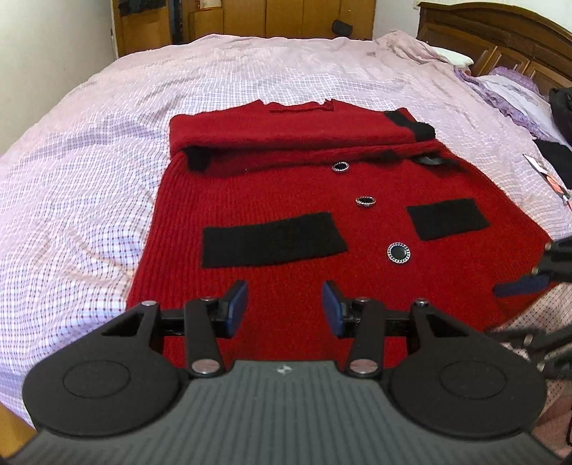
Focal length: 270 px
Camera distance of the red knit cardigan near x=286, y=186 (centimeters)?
29.9

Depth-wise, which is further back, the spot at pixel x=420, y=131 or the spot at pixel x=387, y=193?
spot at pixel x=420, y=131

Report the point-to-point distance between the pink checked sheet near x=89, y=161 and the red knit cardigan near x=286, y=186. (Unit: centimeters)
32.9

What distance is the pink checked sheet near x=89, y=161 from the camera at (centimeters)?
33.8

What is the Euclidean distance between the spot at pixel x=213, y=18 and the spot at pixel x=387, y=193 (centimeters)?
292.7

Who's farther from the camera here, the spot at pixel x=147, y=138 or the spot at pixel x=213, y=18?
spot at pixel x=213, y=18

